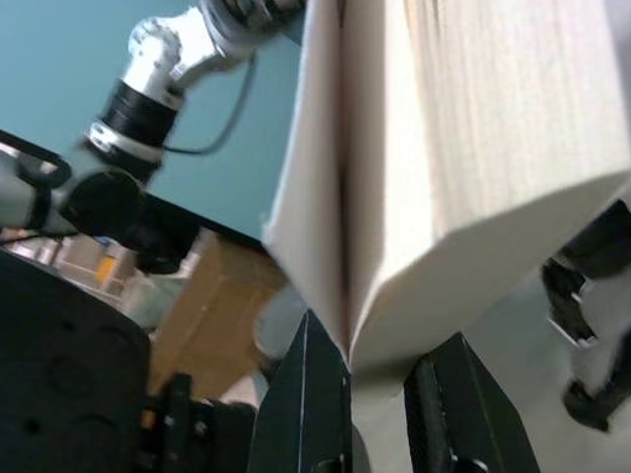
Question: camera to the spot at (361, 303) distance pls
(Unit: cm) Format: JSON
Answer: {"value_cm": 6.1}

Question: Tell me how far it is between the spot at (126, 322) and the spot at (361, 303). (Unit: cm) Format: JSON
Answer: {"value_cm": 27.4}

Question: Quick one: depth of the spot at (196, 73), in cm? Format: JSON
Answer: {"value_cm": 40.1}

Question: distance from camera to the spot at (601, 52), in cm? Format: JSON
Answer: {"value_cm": 4.6}

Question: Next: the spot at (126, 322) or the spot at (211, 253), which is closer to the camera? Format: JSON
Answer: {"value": "spot at (126, 322)"}

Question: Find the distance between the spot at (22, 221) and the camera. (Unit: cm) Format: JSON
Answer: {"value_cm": 38.8}

